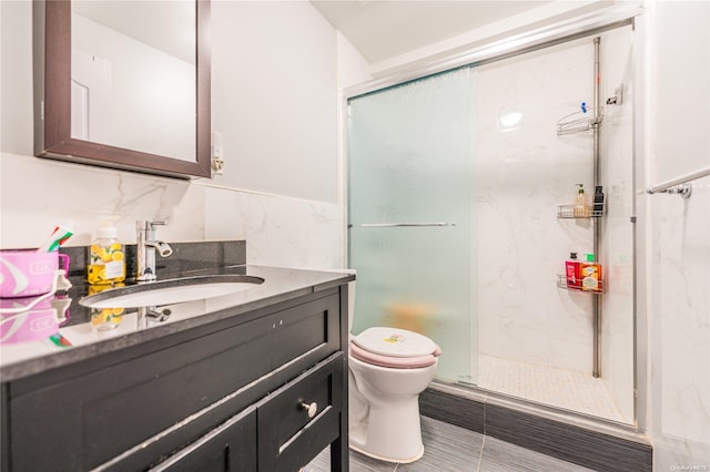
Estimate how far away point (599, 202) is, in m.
1.758
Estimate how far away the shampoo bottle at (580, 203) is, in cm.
183.5
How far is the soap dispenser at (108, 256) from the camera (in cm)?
76.9
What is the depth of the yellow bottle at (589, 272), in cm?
176.4
